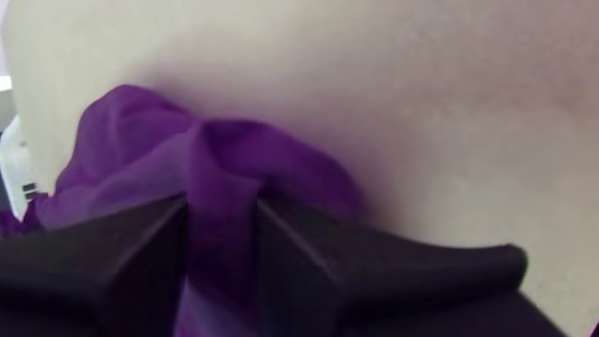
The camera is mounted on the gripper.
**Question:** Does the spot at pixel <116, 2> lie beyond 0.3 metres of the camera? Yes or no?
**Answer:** no

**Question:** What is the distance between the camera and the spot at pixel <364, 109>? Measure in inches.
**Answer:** 5.0 inches

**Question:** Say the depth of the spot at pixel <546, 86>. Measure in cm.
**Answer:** 8.9 centimetres

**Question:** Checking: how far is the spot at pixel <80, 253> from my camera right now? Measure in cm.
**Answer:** 4.7 centimetres

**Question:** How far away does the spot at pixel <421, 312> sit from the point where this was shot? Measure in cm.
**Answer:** 4.7 centimetres

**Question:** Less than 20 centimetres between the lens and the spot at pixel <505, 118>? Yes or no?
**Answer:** yes

